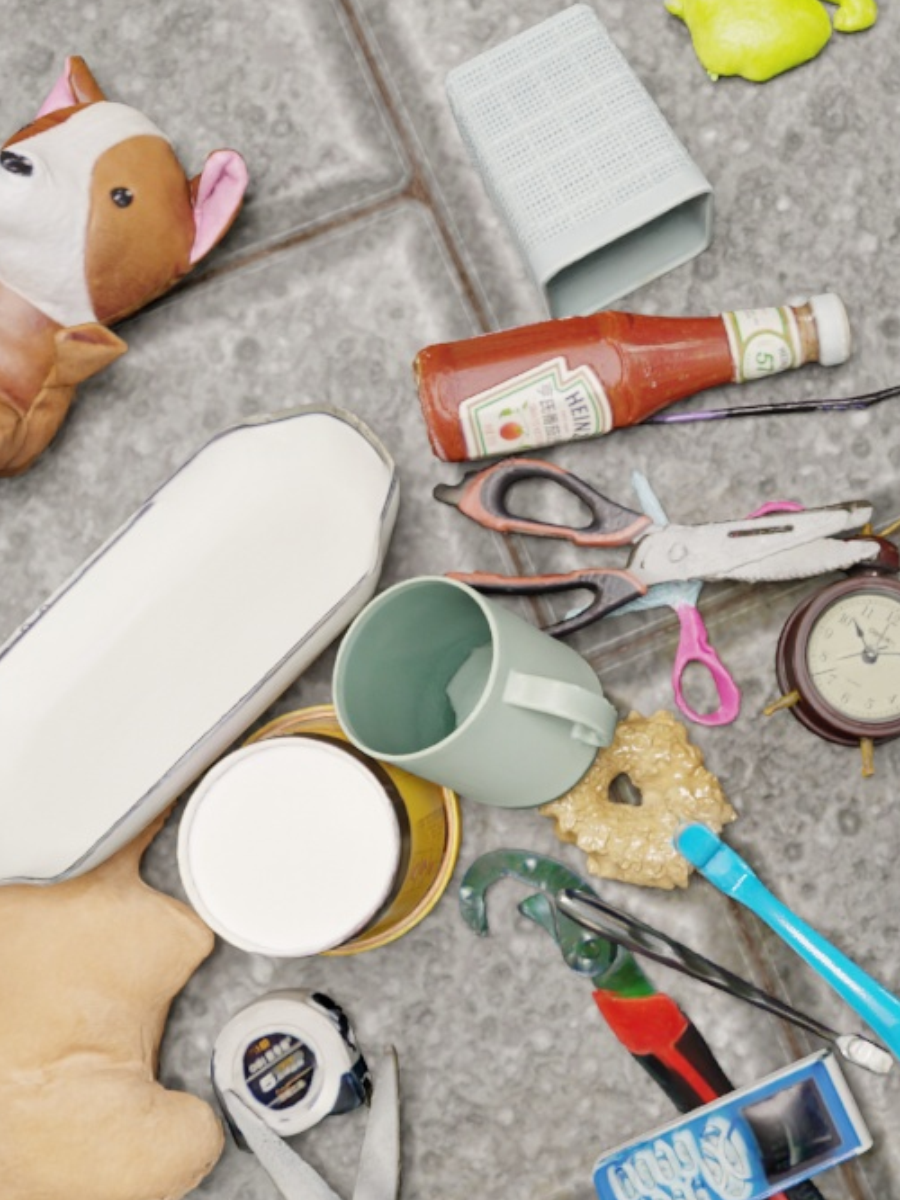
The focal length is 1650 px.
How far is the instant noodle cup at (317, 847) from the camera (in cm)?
74.0
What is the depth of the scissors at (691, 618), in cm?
80.4
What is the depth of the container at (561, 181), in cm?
78.1
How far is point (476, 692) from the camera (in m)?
0.684
